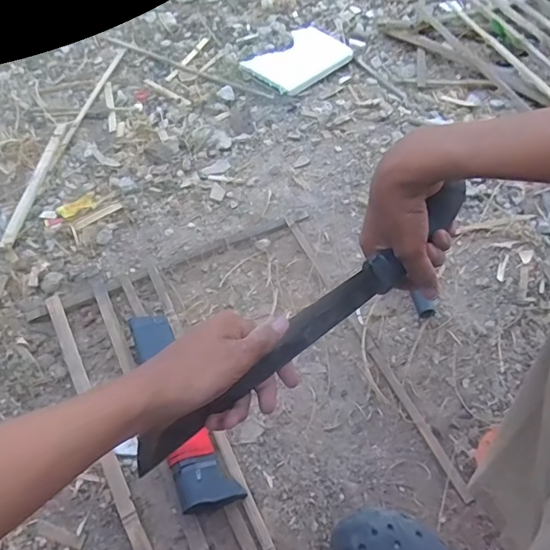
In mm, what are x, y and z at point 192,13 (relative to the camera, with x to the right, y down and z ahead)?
(-217, -685, 1301)

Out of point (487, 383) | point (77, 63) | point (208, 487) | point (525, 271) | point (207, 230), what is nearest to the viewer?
point (208, 487)

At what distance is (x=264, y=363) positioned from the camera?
1.448 ft

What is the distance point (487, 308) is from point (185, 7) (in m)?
1.09

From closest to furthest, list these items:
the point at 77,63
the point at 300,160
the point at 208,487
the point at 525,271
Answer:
the point at 208,487 → the point at 525,271 → the point at 300,160 → the point at 77,63

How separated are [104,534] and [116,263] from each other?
1.428ft

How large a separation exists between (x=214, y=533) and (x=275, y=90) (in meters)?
0.89

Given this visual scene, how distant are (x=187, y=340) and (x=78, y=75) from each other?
104.4 cm

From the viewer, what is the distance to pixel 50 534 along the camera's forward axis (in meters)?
0.62

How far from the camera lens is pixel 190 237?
909mm

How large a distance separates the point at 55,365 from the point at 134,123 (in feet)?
1.82

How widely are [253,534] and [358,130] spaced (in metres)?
0.78

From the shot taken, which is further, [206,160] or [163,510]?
[206,160]

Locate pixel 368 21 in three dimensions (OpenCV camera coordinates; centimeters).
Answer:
(23.5, -63.8, 125.1)

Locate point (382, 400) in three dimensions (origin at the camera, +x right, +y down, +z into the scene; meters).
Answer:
(0.154, 0.180, 0.712)

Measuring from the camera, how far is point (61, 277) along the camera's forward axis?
2.782 feet

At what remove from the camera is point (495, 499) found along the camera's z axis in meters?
0.48

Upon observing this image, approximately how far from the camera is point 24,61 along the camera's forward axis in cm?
119.5

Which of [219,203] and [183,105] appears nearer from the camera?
[219,203]

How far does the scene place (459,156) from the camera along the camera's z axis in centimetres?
37.2

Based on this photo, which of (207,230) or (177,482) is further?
(207,230)

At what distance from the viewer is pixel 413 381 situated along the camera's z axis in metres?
0.73

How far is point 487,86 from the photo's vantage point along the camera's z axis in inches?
42.98
